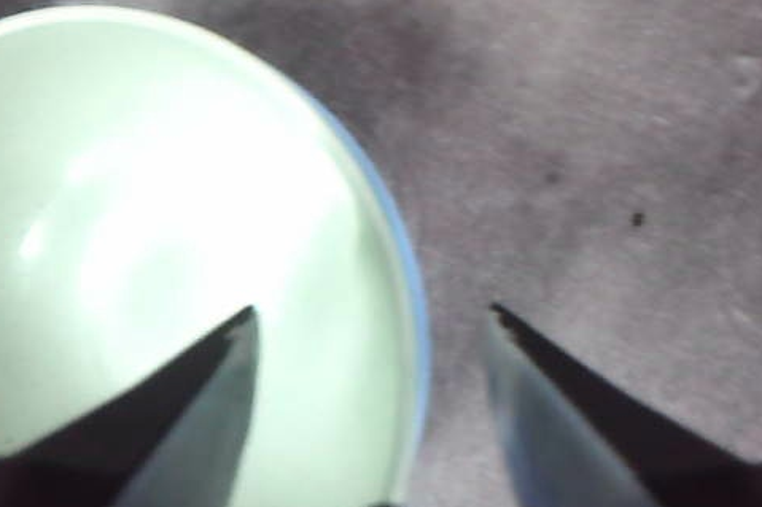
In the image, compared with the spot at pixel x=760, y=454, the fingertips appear higher.
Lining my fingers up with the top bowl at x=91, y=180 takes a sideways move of 7.7 centimeters to the left.
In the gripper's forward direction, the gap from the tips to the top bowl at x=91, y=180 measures 6.8 centimeters.
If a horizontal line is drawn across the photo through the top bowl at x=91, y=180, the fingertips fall below it.
